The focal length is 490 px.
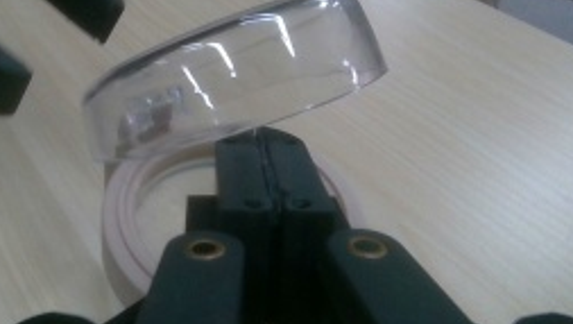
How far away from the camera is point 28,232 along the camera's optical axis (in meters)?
0.229

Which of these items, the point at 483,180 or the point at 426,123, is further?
the point at 426,123

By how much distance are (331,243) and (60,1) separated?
179 mm

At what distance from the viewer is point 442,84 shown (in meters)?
0.410

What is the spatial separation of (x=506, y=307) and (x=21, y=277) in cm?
23.2

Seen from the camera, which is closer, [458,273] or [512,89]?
[458,273]

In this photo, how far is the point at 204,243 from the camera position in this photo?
72mm

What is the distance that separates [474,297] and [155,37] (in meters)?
0.282

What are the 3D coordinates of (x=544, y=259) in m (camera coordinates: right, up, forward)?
(0.137, -0.052, 0.293)

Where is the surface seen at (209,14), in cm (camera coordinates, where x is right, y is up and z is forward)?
(-6.8, 13.0, 42.2)

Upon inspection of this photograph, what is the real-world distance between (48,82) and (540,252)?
0.316 meters

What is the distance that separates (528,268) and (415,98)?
14.9 centimetres

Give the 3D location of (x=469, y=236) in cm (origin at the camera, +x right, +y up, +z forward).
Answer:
(9.9, -4.1, 29.3)

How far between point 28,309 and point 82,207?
6.1 centimetres

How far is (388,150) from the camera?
0.335 m

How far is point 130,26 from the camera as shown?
0.385 metres

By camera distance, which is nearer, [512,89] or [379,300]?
[379,300]

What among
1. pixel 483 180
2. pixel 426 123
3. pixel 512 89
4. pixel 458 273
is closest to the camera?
pixel 458 273

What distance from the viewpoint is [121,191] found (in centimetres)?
14.0

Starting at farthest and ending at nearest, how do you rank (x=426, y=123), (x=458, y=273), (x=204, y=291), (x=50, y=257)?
(x=426, y=123)
(x=458, y=273)
(x=50, y=257)
(x=204, y=291)

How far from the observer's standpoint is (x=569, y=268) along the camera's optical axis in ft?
0.957

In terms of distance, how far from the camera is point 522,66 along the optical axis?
45.6cm

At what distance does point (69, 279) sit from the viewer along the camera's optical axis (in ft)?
0.711
